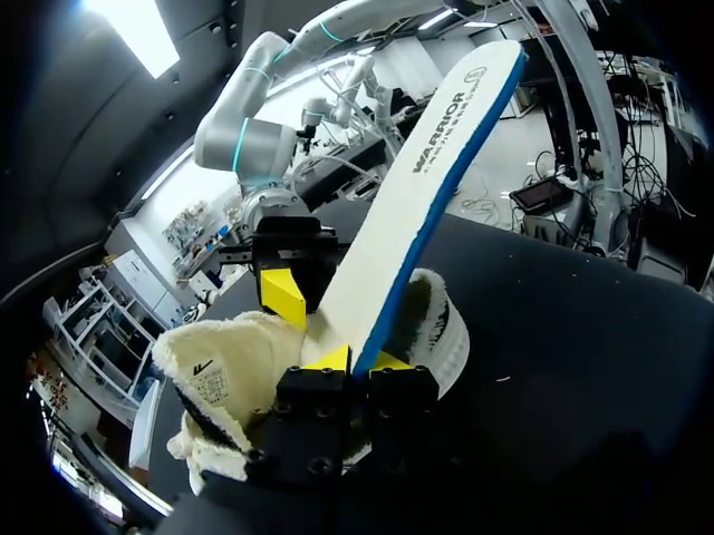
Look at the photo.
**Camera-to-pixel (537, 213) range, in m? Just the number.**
0.72

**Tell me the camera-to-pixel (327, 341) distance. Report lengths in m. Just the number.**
0.12

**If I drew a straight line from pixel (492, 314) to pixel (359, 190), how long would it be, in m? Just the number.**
2.20

